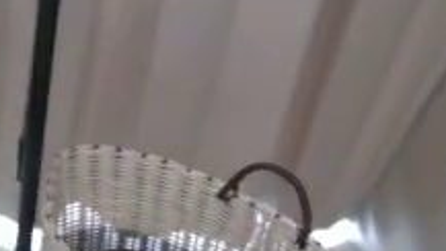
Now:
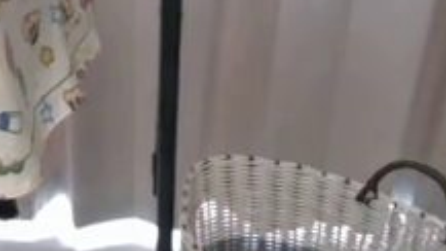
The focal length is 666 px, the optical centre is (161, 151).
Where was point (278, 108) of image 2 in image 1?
[149, 101]
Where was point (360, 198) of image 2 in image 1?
[221, 196]
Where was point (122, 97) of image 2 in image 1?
out of view
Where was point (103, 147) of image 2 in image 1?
out of view
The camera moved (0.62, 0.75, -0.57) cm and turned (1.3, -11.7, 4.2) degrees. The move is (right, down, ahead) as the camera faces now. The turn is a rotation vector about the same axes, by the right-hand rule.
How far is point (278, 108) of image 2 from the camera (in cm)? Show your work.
Same point in image 1: (149, 101)
Lens distortion: small
With the camera's turn undone = (149, 101) rotated by (-1.3, 11.7, -4.2) degrees = (283, 111)
Parallax in x = 283 − 278 = 5 px, too small to triangulate
Depth ≈ 127.8 cm
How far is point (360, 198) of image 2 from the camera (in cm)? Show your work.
Same point in image 1: (221, 196)
Lens distortion: small
With the camera's turn undone = (221, 196) rotated by (-1.3, 11.7, -4.2) degrees = (367, 204)
Parallax in x = 367 − 360 = 7 px, too small to triangulate
Depth ≈ 96.1 cm
